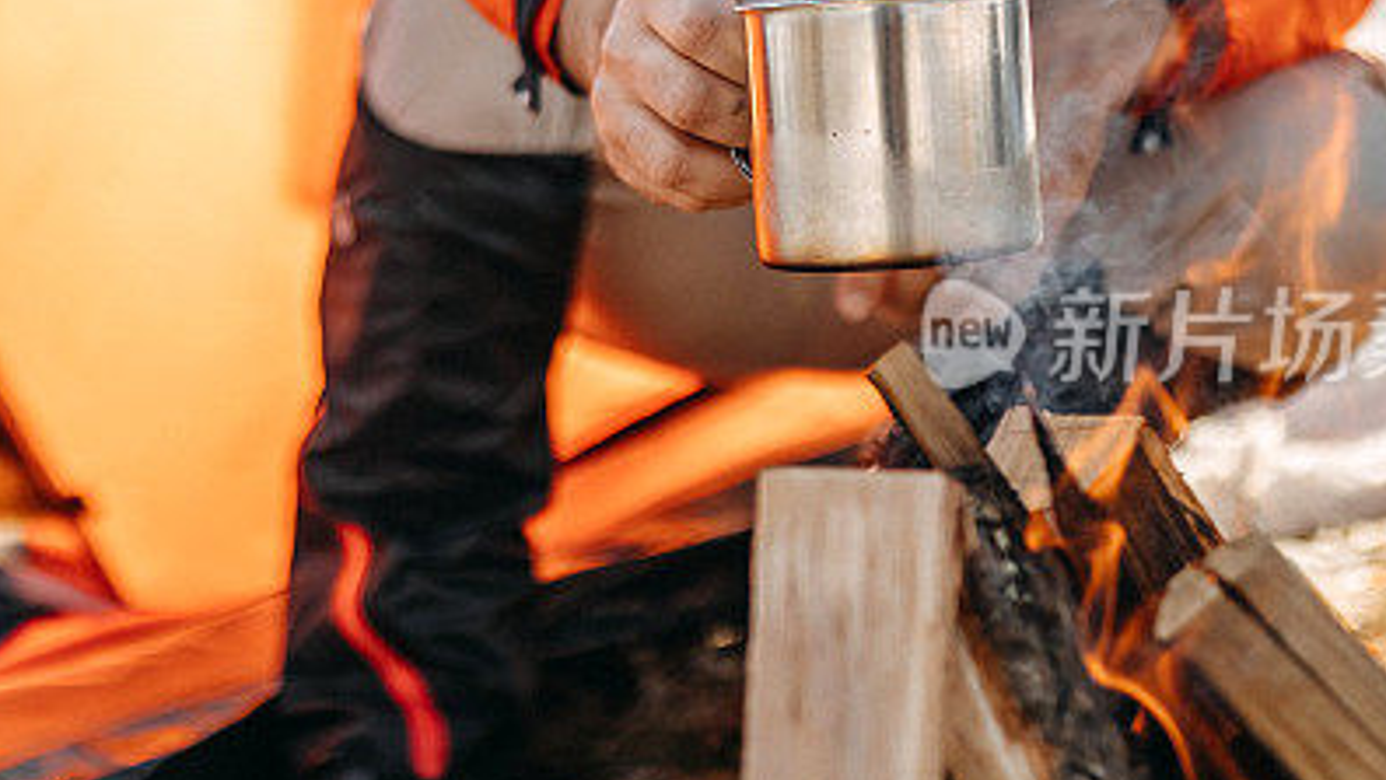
Operator: Please report the distance between the lens and the metal mug at pixel 894,127.
Robot: 83.0 centimetres
